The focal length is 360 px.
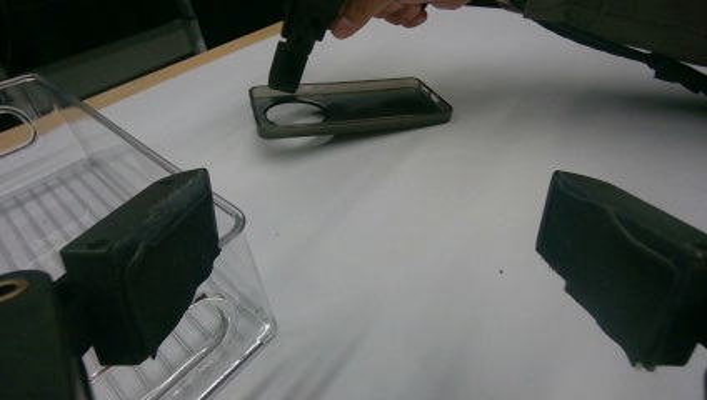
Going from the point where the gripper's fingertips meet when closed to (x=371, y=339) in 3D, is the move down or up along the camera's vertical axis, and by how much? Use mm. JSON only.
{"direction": "down", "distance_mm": 64}

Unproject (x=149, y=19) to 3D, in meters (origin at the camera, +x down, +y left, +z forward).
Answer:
(-0.892, 1.003, 1.764)

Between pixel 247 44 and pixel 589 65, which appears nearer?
pixel 589 65

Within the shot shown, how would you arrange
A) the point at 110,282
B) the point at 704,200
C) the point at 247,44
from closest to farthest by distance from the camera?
the point at 110,282 < the point at 704,200 < the point at 247,44

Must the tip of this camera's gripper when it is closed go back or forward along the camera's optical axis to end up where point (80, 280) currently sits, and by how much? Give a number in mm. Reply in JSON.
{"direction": "back", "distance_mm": 52}

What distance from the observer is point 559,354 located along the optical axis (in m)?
0.162

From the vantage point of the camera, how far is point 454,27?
0.492 metres

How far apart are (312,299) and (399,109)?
202 mm

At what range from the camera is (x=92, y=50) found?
1456 millimetres

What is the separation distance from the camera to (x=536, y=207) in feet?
0.761

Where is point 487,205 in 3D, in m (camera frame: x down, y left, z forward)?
(0.004, -0.087, 0.235)

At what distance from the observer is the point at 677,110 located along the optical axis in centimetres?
30.8

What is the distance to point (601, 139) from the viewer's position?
28.3 centimetres

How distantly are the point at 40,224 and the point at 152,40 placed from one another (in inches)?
66.38

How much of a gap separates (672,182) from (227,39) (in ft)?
8.115

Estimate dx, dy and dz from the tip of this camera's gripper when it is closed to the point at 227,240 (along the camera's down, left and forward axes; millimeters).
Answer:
(11, 51, 6)

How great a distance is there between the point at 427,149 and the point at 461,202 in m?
0.065

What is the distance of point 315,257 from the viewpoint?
0.212 meters

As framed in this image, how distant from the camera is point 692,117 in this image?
0.977 feet

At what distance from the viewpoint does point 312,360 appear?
0.167 metres

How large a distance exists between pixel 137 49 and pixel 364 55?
1.564 meters

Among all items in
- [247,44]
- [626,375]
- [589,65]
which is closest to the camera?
[626,375]

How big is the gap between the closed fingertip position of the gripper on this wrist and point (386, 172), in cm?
15.8

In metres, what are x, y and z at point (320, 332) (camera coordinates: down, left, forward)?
(0.065, 0.016, 0.177)

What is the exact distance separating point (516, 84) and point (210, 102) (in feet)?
1.021

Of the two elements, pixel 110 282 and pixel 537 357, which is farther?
pixel 537 357

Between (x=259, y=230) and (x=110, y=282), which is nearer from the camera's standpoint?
(x=110, y=282)
